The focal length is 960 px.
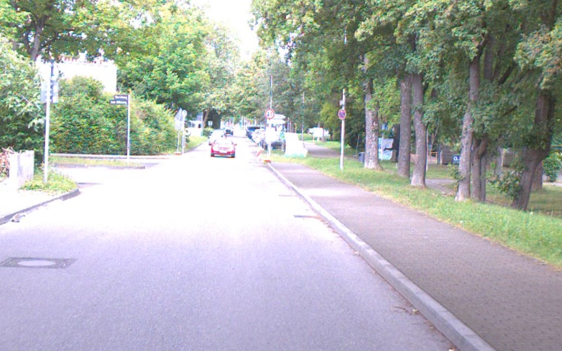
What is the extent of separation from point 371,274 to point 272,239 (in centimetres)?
372

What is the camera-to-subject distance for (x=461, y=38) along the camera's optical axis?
18.3 metres

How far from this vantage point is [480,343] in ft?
22.9

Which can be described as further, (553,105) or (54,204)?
(553,105)

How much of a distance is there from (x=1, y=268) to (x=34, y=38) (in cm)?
3440

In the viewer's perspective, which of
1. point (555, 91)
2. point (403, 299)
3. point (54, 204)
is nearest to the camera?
point (403, 299)

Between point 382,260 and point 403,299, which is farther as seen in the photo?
point 382,260

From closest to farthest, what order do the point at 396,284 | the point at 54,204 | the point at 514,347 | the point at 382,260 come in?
1. the point at 514,347
2. the point at 396,284
3. the point at 382,260
4. the point at 54,204

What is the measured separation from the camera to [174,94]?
77.8 meters

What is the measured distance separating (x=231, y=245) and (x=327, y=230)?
2.83 m

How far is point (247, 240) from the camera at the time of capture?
14.3 metres

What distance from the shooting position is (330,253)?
13091 millimetres

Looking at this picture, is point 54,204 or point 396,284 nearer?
point 396,284

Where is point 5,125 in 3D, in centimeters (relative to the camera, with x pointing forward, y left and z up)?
(2623, 758, 131)

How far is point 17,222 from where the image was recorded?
16067 mm

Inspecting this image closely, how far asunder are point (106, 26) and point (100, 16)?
1.65 feet

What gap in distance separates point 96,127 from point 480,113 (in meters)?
36.3

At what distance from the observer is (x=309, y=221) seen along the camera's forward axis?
1786cm

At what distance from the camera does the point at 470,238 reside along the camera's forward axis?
45.7ft

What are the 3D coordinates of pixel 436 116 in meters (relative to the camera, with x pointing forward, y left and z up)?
(26.06, -4.22, 1.52)

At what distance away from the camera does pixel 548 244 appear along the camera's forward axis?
41.1 ft

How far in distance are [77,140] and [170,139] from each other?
14.1 metres

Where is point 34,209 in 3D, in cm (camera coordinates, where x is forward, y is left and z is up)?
(1808, 467, -61)
